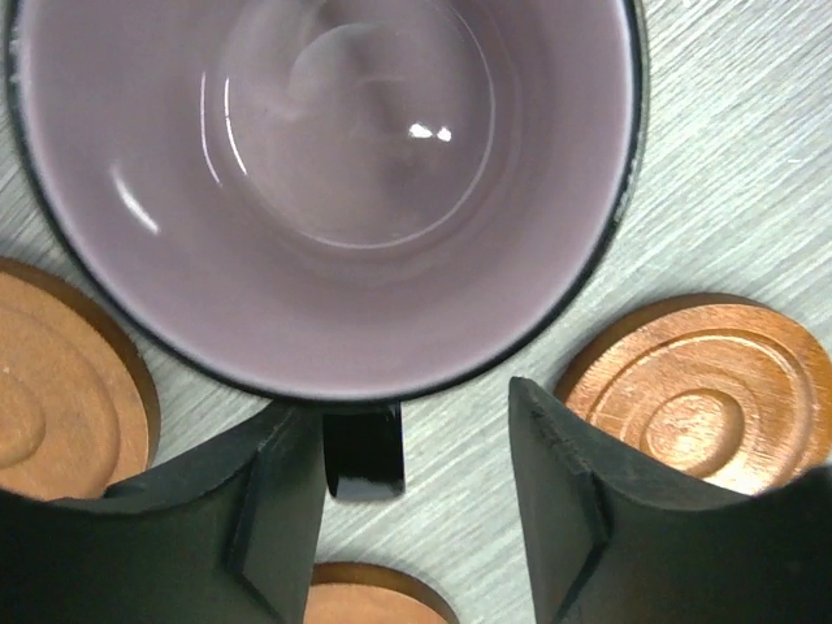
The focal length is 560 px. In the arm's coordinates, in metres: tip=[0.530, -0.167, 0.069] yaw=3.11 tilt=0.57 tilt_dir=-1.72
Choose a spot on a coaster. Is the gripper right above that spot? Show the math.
Coaster: pixel (702, 380)
Going straight down, the gripper lands at: (412, 331)
Offset right in the image ~ 0.103 m
Offset up in the image ~ -0.021 m
Image right, in the arm's axes = (cos(yaw), sin(yaw)) = (cos(3.11), sin(3.11)) = (-1.000, 0.032)
Image up, in the arm's axes = (-sin(yaw), cos(yaw)) = (-0.032, -1.000)
Move = offset right * image right + offset up * image up = 0.103 * (-1.000, 0.032) + (-0.021) * (-0.032, -1.000) = (-0.102, 0.024) m
Goal = tip + move = (0.530, -0.167) + (-0.102, 0.024) = (0.428, -0.143) m
Distance to move = sqrt((-0.102)**2 + 0.024**2) = 0.105 m
Lined up (within 0.02 m)? 0.105 >= 0.02, so no
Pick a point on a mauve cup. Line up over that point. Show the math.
Mauve cup: pixel (330, 169)
Going straight down, the gripper lands at: (412, 331)
Offset right in the image ~ -0.024 m
Offset up in the image ~ 0.053 m
Image right, in the arm's axes = (cos(yaw), sin(yaw)) = (cos(3.11), sin(3.11)) = (-1.000, 0.032)
Image up, in the arm's axes = (-sin(yaw), cos(yaw)) = (-0.032, -1.000)
Move = offset right * image right + offset up * image up = -0.024 * (-1.000, 0.032) + 0.053 * (-0.032, -1.000) = (0.022, -0.054) m
Goal = tip + move = (0.530, -0.167) + (0.022, -0.054) = (0.552, -0.221) m
Distance to move = sqrt(0.022**2 + (-0.054)**2) = 0.058 m
Lined up before the move (within 0.02 m)? 0.058 >= 0.02, so no
